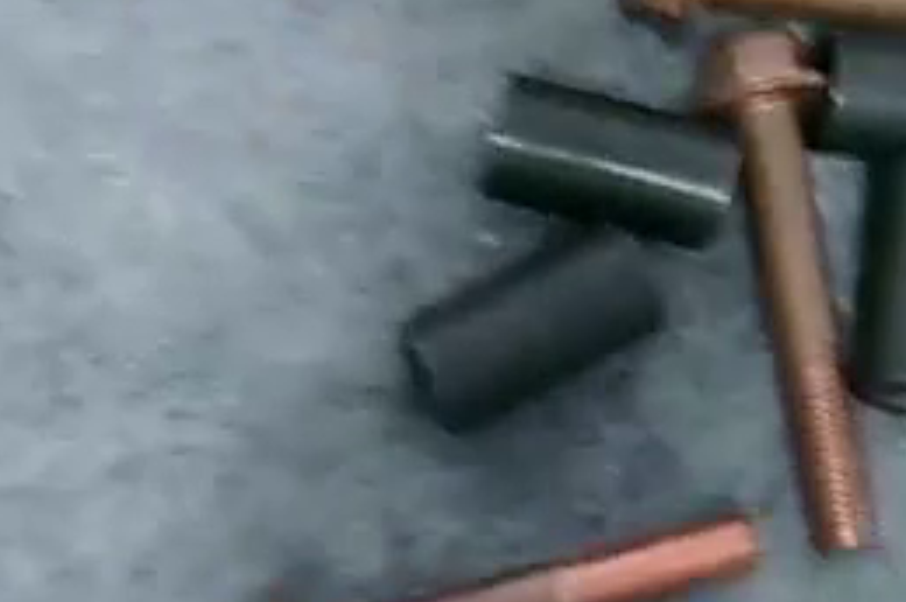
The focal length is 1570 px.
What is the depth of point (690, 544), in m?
0.218
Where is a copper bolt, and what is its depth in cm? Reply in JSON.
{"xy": [760, 78], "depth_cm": 22.3}
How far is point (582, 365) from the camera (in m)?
0.219
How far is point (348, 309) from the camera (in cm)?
22.9
